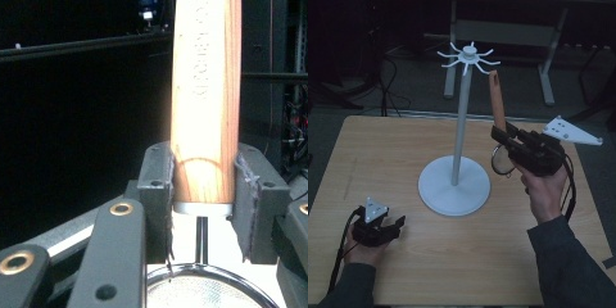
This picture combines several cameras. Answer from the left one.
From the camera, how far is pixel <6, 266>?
Roughly 5.8 centimetres.
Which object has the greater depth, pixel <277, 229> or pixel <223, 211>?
Pixel <223, 211>.
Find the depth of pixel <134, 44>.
Roughly 133.0 centimetres.
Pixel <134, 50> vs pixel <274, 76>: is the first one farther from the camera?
Yes.
